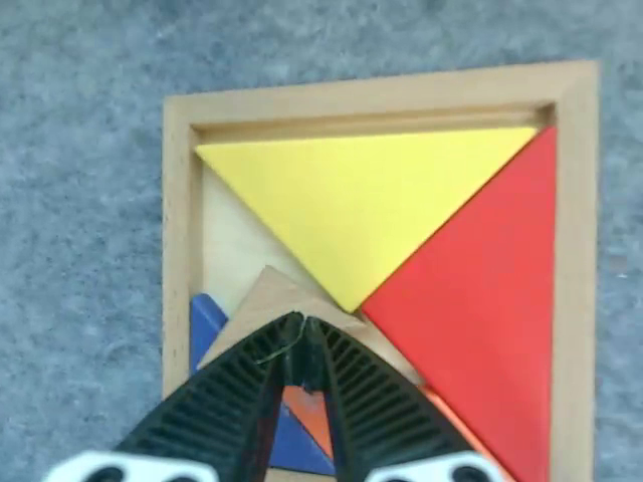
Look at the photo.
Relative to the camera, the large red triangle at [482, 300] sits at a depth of 117 mm.
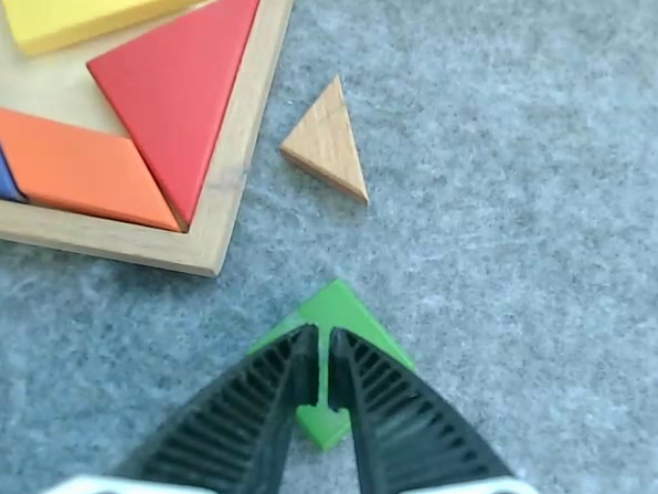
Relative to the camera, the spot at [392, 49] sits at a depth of 183 mm.
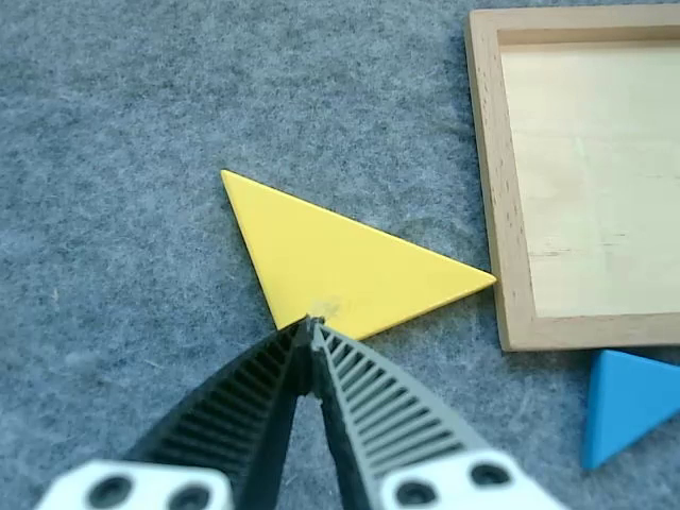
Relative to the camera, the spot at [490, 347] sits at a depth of 147 mm.
